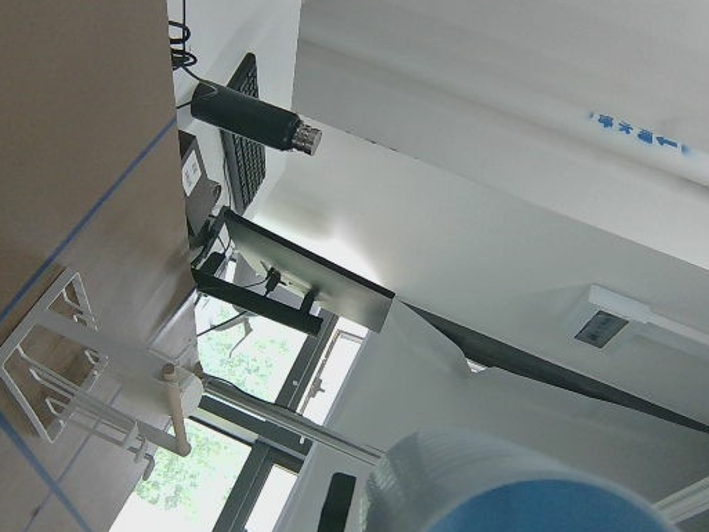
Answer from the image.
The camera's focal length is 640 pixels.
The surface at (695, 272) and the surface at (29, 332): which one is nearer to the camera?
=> surface at (29, 332)
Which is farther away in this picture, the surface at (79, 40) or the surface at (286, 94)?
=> surface at (286, 94)
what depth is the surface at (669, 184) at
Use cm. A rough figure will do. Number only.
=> 251
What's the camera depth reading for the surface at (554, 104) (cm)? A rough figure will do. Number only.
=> 245
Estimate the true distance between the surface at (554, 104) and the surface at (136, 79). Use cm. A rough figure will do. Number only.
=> 206
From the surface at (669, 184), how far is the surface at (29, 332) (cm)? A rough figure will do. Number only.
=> 242
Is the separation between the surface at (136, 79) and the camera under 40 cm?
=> No.
